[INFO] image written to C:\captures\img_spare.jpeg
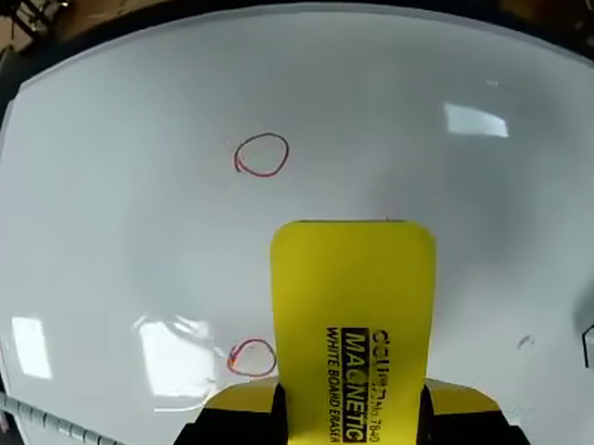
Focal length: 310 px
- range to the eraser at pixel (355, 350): 0.085m.
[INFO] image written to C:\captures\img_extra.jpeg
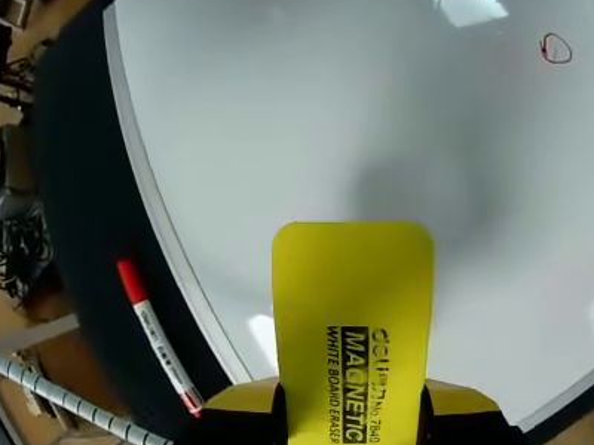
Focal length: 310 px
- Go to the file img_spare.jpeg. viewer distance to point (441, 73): 0.237m.
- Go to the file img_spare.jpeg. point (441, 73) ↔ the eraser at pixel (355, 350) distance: 0.256m.
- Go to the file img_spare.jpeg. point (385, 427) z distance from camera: 0.082m.
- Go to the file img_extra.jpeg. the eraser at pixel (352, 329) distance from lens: 0.084m.
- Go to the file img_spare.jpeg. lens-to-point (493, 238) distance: 0.217m.
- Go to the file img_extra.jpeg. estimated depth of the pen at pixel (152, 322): 0.223m.
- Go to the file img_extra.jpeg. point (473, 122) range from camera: 0.177m.
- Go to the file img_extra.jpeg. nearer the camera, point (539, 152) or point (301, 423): Point (301, 423).
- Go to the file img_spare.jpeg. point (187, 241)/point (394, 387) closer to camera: Point (394, 387).
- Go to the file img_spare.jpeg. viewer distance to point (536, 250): 0.213m.
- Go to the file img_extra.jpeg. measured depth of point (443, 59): 0.181m.
